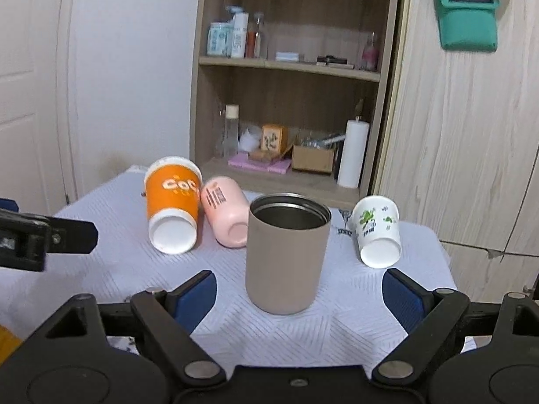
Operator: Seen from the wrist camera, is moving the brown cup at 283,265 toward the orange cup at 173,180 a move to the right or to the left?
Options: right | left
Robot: left
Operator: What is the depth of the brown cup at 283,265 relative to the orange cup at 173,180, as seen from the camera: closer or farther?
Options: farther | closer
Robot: closer
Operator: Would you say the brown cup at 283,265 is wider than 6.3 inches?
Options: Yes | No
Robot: No
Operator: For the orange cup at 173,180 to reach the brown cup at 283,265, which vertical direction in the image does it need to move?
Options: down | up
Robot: down
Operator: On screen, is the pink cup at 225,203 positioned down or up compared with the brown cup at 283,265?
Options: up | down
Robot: up
